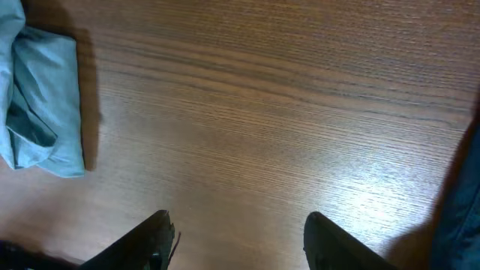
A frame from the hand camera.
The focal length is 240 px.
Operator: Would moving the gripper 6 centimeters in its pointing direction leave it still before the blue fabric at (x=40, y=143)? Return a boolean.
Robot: true
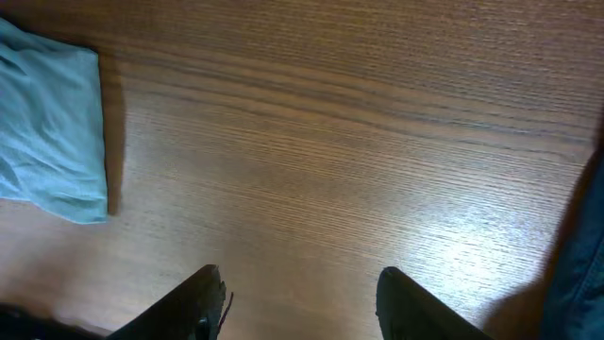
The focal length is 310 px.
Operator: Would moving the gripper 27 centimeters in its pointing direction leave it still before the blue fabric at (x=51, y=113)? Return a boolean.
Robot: false
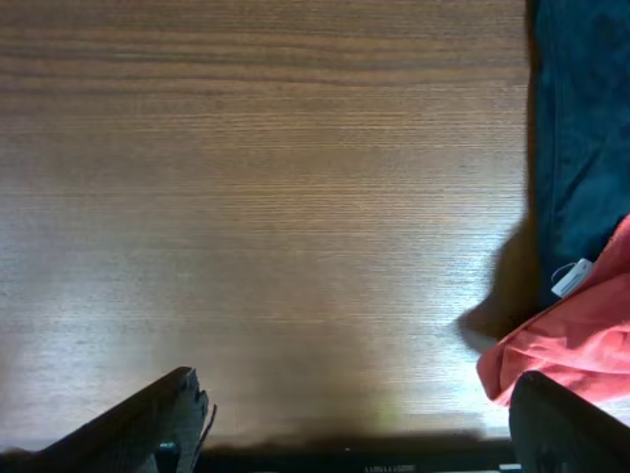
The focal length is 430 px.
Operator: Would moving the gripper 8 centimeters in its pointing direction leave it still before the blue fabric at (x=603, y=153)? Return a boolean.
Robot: true
